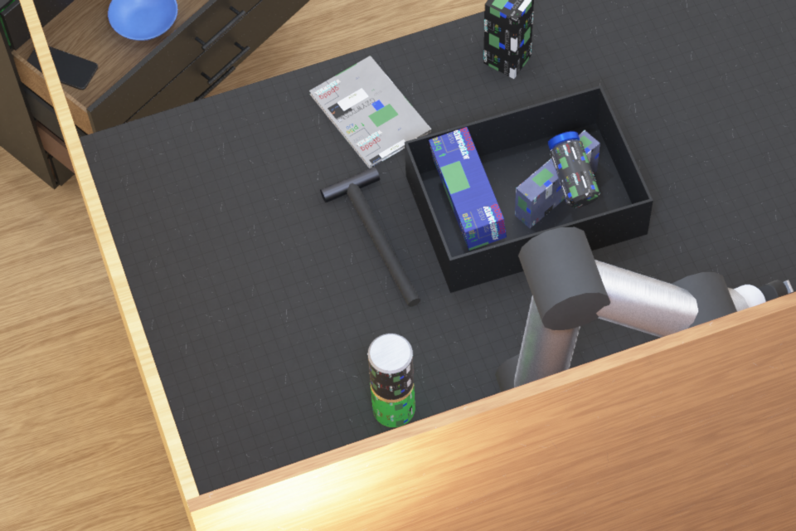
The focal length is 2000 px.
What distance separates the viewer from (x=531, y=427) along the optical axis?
295.7cm

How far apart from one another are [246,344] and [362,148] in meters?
0.45

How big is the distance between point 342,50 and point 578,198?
4.420 feet

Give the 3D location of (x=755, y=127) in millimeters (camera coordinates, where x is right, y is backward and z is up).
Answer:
(672, -3760, 259)

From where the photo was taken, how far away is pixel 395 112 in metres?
3.79

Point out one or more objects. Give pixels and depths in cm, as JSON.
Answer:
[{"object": "can", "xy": [390, 366], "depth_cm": 329.4}, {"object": "book", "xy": [370, 111], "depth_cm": 378.8}]

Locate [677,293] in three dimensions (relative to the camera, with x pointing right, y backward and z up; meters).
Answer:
(0.431, -3.081, -0.043)

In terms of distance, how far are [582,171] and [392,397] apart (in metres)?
0.55

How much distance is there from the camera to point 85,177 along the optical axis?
3.18 metres

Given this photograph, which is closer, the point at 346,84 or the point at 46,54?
the point at 46,54

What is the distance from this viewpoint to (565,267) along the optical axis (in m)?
3.01

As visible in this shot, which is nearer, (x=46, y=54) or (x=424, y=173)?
(x=46, y=54)

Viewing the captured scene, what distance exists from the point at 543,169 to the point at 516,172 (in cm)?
12.2

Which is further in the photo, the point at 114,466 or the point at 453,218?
the point at 114,466

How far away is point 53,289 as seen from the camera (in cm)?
445.8

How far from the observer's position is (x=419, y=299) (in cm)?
358.2

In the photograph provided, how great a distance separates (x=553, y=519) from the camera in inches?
130.78

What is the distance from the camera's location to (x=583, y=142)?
363.6 centimetres
